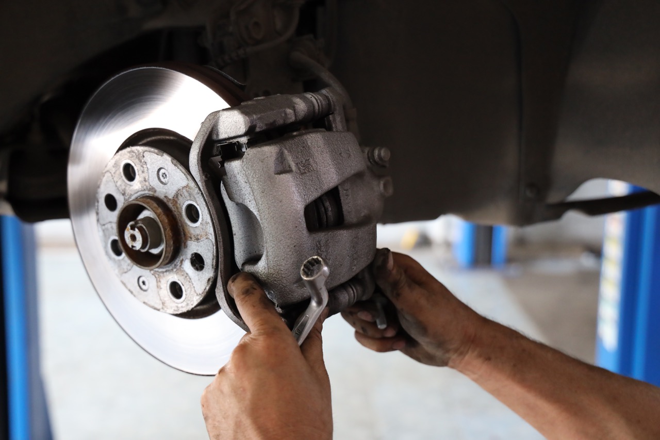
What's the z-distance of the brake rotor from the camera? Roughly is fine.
77 cm
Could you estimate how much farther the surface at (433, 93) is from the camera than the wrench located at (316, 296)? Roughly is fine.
34 cm
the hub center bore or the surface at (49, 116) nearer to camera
the hub center bore
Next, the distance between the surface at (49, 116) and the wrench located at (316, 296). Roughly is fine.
58 cm
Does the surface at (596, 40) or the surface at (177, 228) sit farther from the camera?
the surface at (596, 40)
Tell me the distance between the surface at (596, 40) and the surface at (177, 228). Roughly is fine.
51 cm
